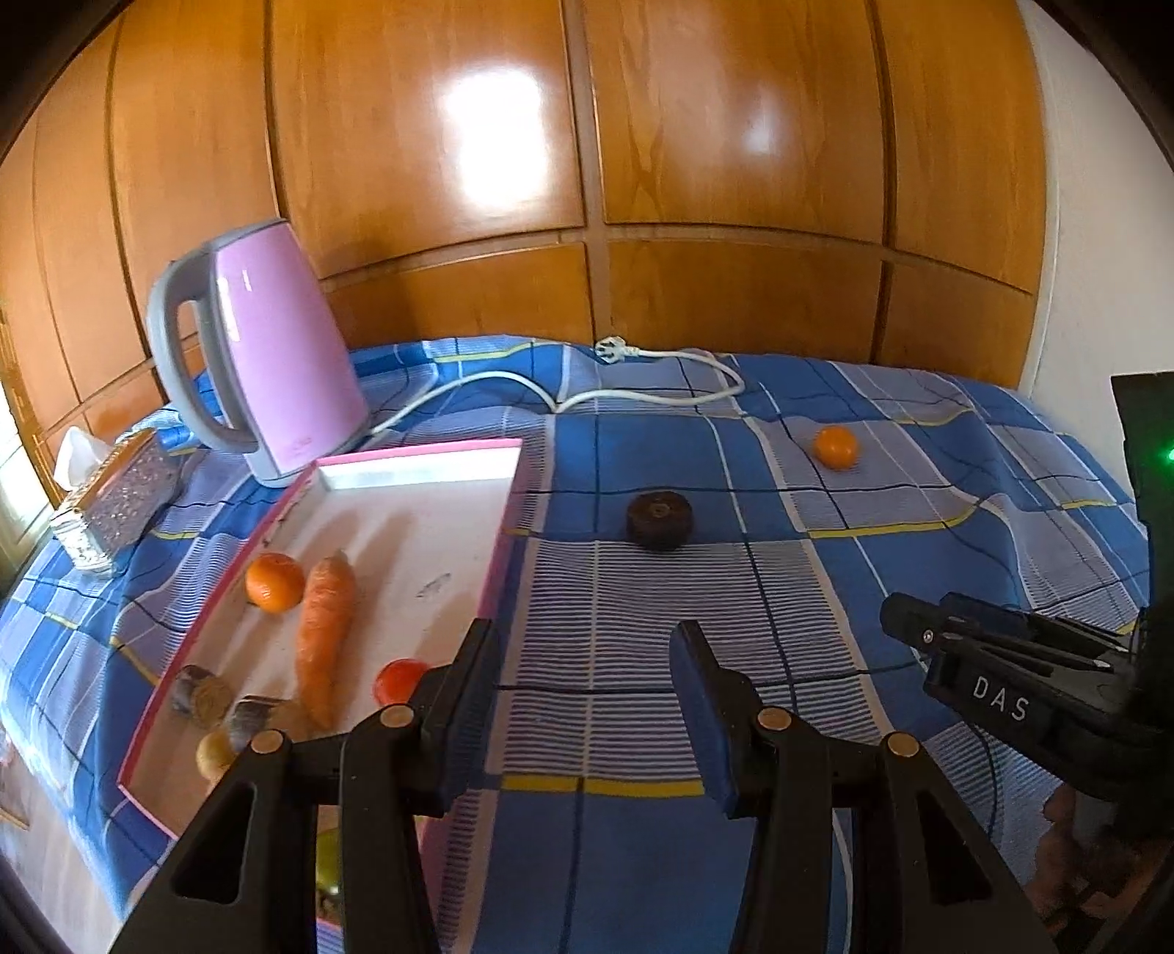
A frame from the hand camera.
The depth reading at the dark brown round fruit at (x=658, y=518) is 10.2 inches.
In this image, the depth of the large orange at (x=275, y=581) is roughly 8.6 inches.
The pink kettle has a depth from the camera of 11.6 inches.
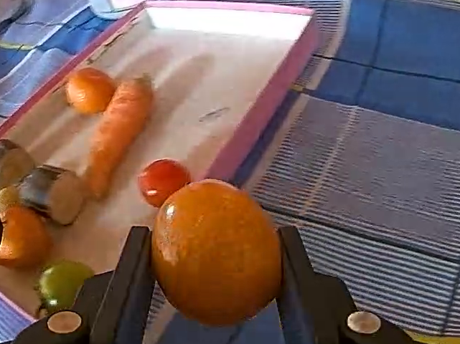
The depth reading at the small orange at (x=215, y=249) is 3.9 inches.
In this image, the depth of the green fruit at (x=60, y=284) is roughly 8.0 inches.
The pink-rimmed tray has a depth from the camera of 14.2 inches.
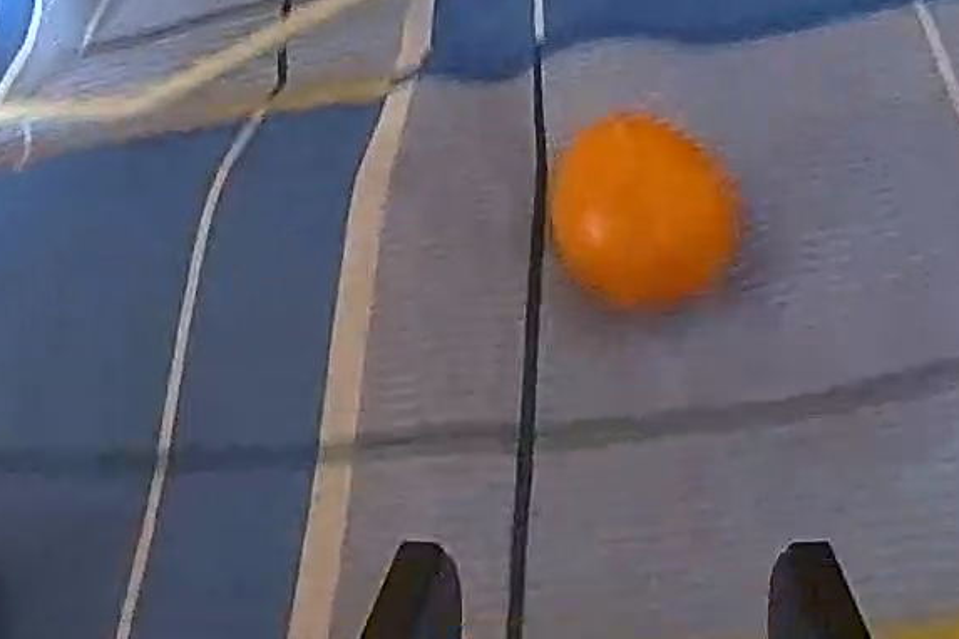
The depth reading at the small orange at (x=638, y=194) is 7.0 inches.
